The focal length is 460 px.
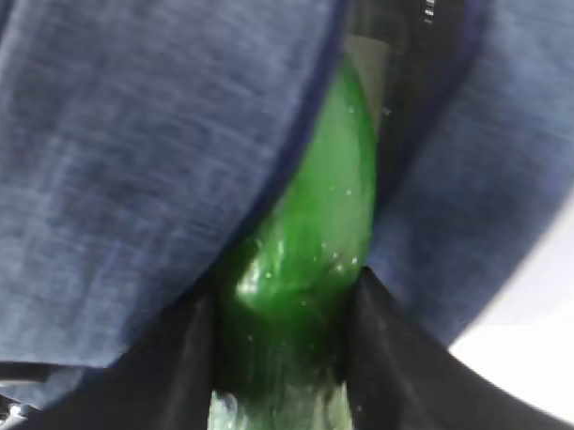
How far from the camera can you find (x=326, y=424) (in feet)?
0.34

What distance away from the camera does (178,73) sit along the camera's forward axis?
0.08 metres

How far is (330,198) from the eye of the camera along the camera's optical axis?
0.288 ft

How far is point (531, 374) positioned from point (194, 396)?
0.18 m

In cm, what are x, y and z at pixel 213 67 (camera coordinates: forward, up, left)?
(7.8, 2.5, 1.2)

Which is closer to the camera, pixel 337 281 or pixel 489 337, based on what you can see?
pixel 337 281

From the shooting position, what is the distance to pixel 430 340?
0.276 ft

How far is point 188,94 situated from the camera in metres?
0.08

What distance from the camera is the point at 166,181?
0.09 meters

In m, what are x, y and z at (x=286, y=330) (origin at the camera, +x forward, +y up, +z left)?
(0.092, -0.023, 0.000)

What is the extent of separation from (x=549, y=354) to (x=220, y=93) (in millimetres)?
188

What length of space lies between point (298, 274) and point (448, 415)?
0.121 feet

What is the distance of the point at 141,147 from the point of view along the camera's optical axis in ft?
0.27

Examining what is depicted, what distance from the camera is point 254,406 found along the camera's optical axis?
0.10m

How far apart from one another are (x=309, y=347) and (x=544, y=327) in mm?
148

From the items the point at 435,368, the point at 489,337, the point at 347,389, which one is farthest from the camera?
the point at 489,337

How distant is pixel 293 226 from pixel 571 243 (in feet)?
0.49

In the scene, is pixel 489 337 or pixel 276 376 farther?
pixel 489 337

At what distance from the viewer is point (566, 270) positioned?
19.0cm

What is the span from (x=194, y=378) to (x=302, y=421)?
33 mm

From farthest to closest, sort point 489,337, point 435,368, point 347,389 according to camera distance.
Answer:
point 489,337 > point 347,389 > point 435,368

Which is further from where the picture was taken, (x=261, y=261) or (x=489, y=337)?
(x=489, y=337)

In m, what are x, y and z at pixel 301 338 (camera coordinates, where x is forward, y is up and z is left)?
(0.094, -0.025, -0.003)
